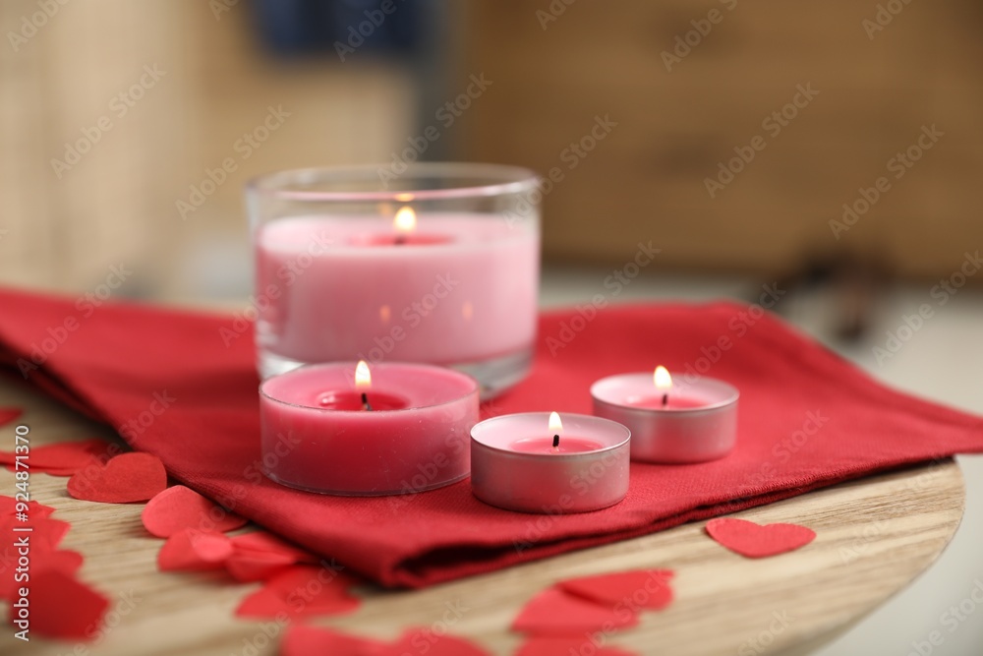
Given the pink tealight candle located at (368,427) and the glass candle holder located at (399,267), return the one farther from the camera. The glass candle holder.
The length of the pink tealight candle located at (368,427) is what? A rough figure will do. Approximately 0.06 m.
How long do you think the glass candle holder located at (399,267) is? A rough figure will do. Approximately 0.08 m.
Give an estimate of the distance between the glass candle holder located at (399,267) and the pink tealight candle located at (368,427). A rough figure will do. Approximately 0.08 m.
